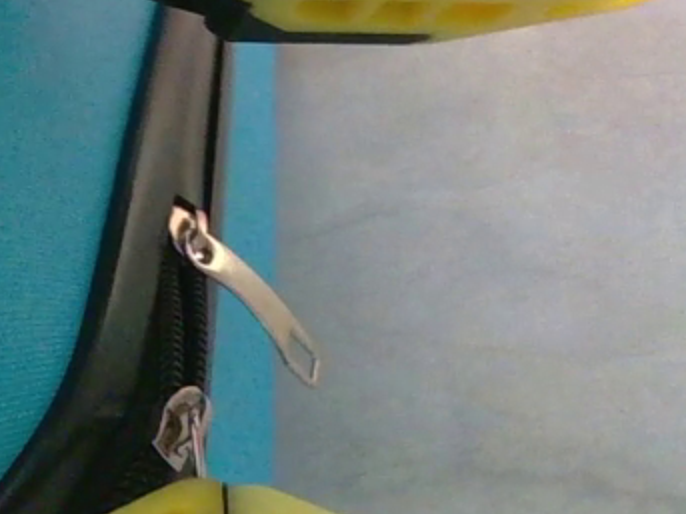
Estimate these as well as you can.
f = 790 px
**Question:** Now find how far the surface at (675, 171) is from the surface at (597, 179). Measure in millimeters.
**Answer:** Roughly 25mm.

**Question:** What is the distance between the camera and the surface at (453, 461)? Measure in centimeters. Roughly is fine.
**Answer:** Depth: 22cm.

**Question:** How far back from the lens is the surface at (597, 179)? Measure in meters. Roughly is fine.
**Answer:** 0.29m.

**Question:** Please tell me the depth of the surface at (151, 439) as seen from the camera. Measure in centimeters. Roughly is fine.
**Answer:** The camera is 10cm from the surface at (151, 439).

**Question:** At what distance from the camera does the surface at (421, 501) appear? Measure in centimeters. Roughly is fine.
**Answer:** I'd estimate 22cm.

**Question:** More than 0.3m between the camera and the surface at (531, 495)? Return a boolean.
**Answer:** False

